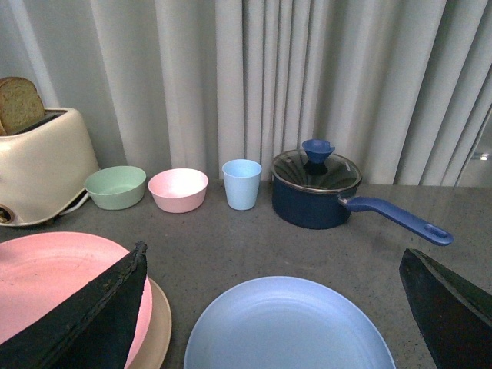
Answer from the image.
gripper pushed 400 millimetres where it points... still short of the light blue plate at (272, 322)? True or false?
false
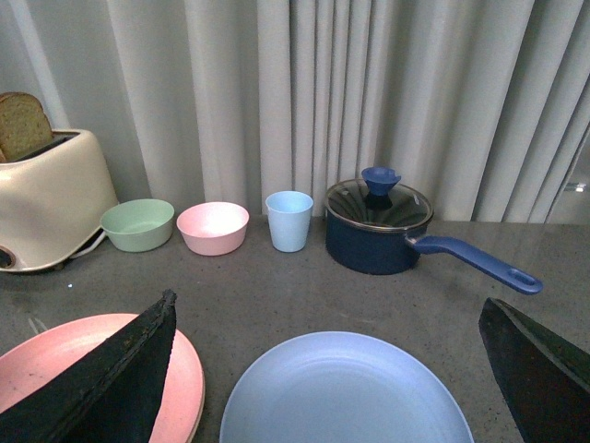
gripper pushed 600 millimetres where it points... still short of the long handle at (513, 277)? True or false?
false
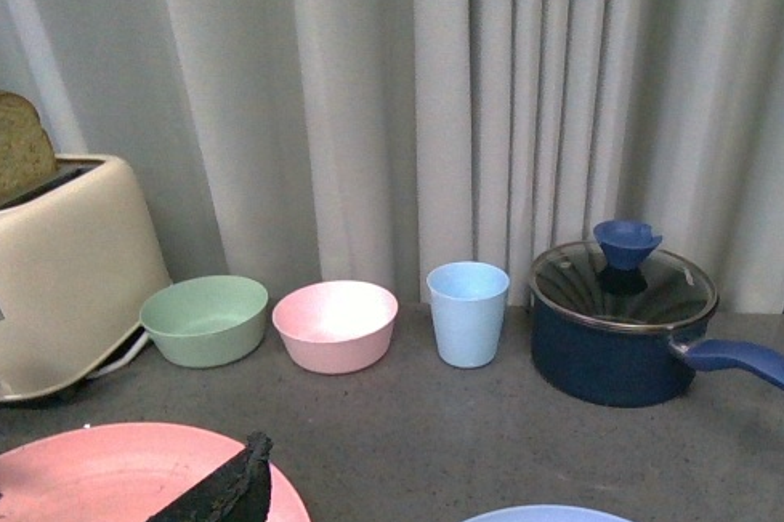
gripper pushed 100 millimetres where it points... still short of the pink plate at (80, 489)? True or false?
true
